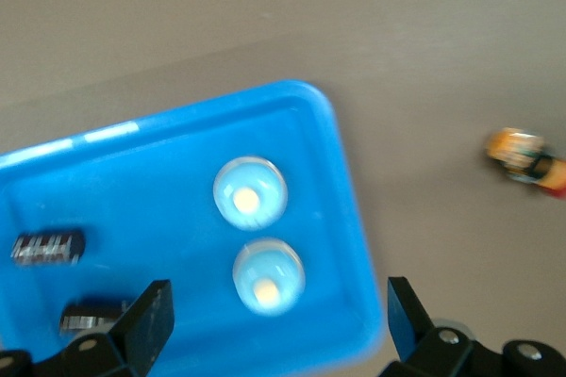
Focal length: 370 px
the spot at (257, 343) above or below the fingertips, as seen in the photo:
below
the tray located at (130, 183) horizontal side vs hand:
left
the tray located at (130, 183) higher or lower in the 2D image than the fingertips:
higher
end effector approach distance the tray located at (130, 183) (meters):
0.17
